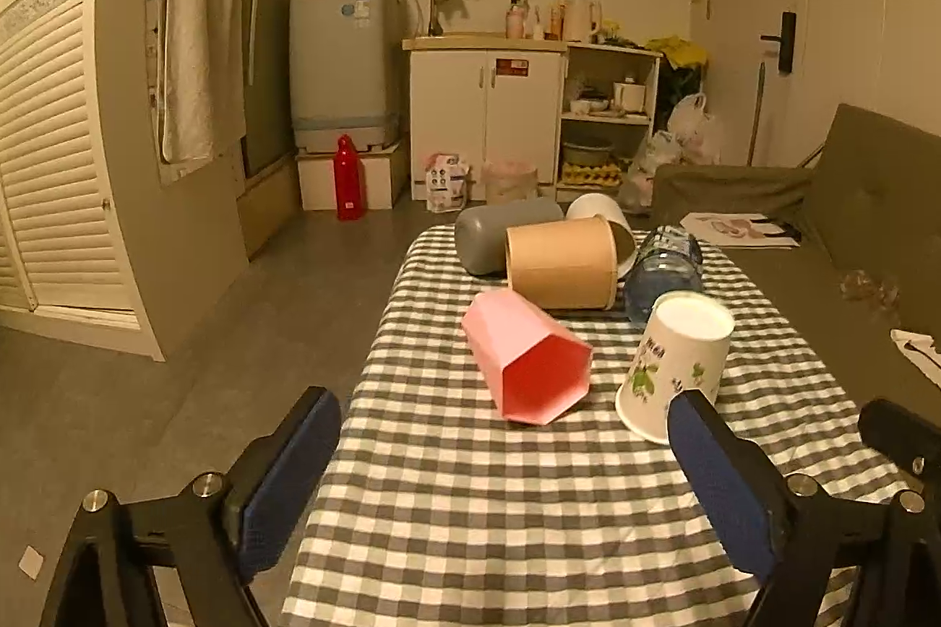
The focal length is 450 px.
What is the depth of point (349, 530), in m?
0.20
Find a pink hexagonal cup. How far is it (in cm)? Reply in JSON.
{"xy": [533, 365], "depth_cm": 26.0}
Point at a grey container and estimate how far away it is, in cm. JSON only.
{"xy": [481, 228], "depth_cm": 42.8}
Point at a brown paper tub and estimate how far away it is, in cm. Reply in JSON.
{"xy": [561, 264], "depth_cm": 36.2}
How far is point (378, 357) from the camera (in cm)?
33.0
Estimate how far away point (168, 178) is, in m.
0.98
